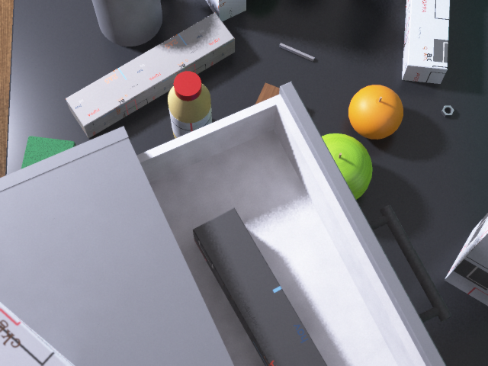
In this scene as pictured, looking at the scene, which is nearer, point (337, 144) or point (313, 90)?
point (337, 144)

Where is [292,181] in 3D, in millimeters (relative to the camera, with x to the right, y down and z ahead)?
(47, -2, 847)

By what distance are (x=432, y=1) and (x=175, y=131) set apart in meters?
0.359

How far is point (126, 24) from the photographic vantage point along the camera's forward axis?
1.058 meters

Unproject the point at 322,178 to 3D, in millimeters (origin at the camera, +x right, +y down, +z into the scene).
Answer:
(71, -4, 786)

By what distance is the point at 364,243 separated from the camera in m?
0.753

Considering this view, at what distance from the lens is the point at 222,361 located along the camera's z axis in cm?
70.3

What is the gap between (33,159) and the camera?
1.020m

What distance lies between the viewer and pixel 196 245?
0.824 metres

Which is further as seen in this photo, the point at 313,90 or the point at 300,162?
the point at 313,90

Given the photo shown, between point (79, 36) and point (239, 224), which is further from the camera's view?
point (79, 36)

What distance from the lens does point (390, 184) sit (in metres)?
1.050

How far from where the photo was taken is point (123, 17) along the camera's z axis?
3.421 feet

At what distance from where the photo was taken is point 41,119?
107.5 cm

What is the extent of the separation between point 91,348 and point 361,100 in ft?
1.552

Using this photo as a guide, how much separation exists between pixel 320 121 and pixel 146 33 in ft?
0.796

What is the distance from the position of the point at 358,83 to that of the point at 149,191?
0.430 meters
